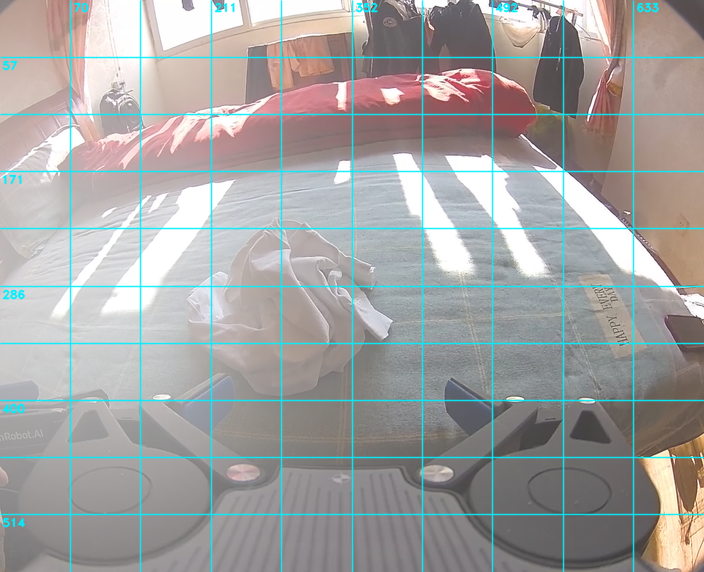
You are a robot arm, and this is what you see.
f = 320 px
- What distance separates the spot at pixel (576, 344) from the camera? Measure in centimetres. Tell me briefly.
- Roughly 35.2 cm from the viewpoint.
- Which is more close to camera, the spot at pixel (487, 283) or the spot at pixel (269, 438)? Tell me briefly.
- The spot at pixel (269, 438) is the nearer one.
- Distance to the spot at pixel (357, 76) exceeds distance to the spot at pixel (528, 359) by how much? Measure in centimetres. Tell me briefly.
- It's 140.5 cm deeper.
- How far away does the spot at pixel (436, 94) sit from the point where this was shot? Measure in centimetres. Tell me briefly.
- Roughly 83.4 cm.
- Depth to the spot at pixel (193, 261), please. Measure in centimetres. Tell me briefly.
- Looks like 56.6 cm.
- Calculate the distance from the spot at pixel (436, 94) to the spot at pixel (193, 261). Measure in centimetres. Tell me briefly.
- Around 84.6 cm, point to point.
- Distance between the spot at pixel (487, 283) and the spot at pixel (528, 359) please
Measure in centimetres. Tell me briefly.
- Approximately 13.3 cm.
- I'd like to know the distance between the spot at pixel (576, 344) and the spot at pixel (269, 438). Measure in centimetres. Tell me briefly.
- Approximately 40.0 cm.
